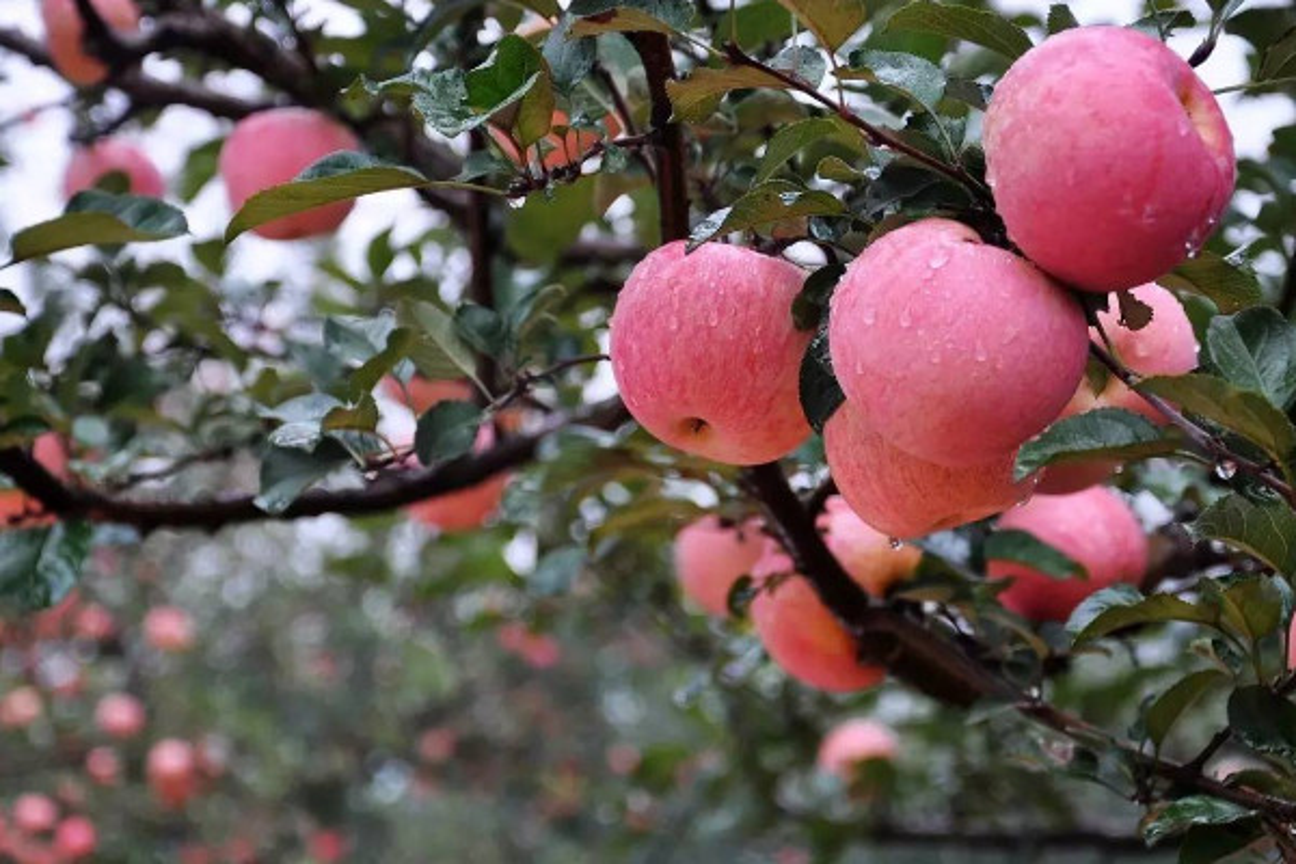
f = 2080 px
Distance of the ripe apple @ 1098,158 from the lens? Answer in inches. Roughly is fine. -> About 26 in.
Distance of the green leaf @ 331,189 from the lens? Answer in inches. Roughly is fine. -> About 30 in.
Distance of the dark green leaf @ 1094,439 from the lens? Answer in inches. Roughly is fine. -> About 27 in.
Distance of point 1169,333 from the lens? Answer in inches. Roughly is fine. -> About 31 in.
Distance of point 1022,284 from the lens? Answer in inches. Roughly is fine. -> About 27 in.
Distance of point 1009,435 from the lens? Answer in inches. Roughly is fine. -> About 27 in.
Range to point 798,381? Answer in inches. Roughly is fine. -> About 30 in.
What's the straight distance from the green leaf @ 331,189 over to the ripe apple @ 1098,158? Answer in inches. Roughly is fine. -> About 11 in.
